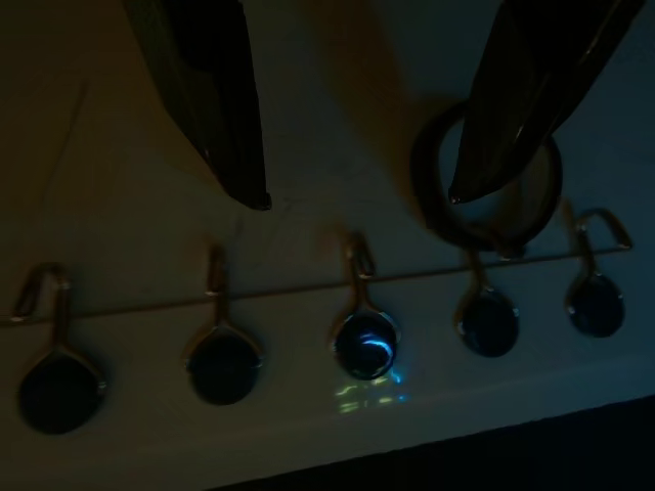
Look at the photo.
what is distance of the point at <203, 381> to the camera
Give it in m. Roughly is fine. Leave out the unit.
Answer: 0.11
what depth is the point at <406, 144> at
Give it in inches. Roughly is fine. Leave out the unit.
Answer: 5
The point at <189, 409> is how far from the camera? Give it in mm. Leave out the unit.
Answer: 106
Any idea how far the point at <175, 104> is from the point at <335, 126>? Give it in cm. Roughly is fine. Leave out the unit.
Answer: 6
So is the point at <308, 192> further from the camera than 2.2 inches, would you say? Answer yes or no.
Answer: yes
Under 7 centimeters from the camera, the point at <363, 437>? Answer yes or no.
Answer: no
